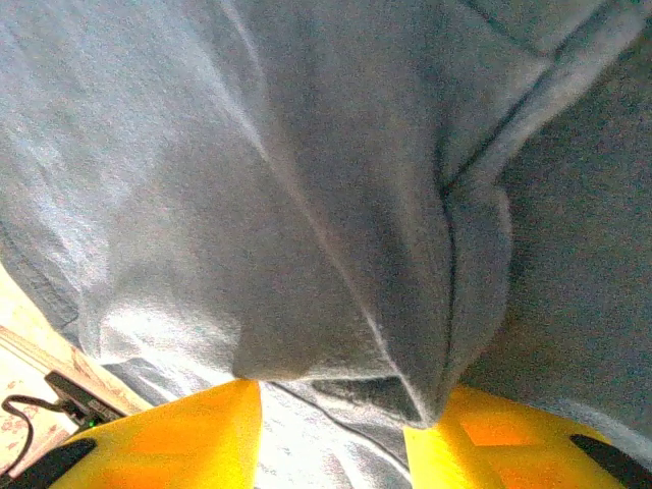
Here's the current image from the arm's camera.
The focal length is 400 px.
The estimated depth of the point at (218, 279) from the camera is 10.4 cm.
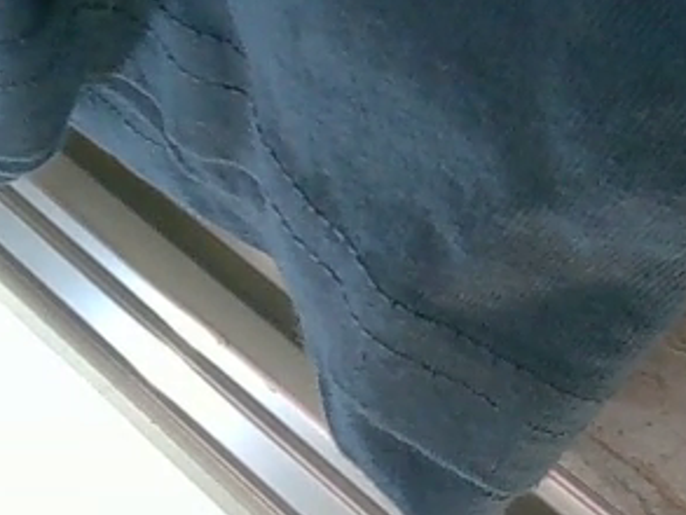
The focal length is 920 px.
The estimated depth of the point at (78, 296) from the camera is 22.0 cm.
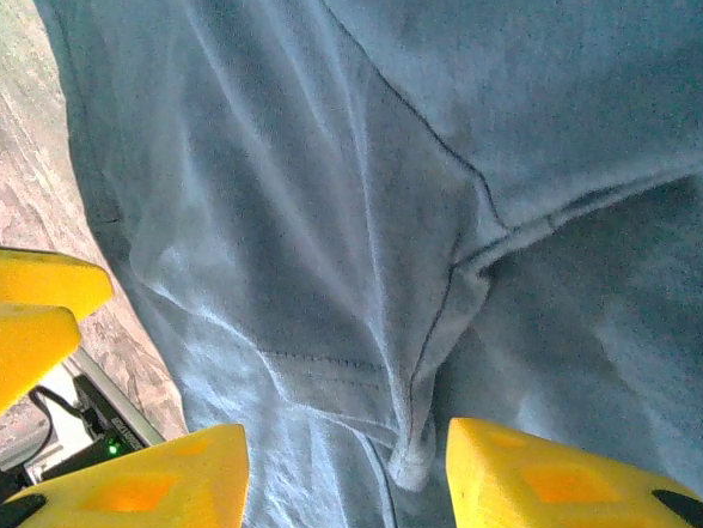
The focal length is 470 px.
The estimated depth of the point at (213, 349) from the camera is 22.1 cm.
